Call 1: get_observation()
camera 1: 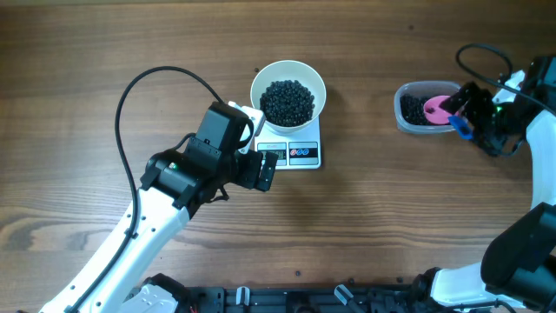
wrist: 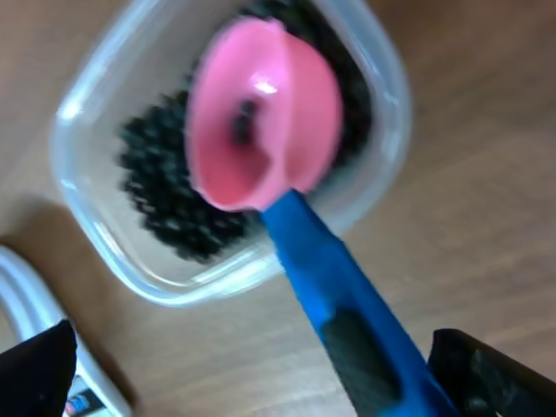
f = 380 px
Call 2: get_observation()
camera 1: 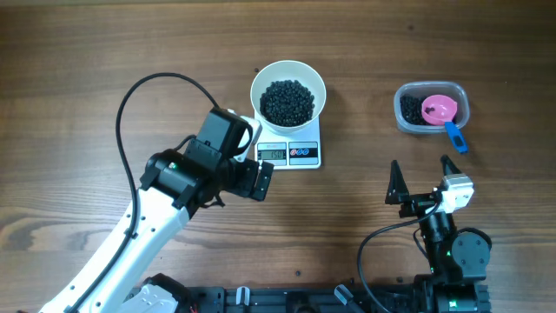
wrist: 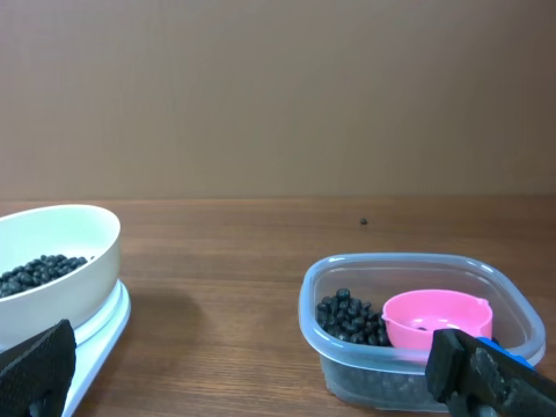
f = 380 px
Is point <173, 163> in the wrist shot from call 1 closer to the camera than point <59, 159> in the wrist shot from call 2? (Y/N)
Y
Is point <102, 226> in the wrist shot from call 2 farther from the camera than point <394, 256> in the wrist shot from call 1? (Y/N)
Y
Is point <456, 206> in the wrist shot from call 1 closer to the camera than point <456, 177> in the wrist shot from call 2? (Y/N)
Y
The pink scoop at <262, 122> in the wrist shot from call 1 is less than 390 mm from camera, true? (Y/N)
Y
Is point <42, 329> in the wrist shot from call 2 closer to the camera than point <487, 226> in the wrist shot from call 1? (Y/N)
N
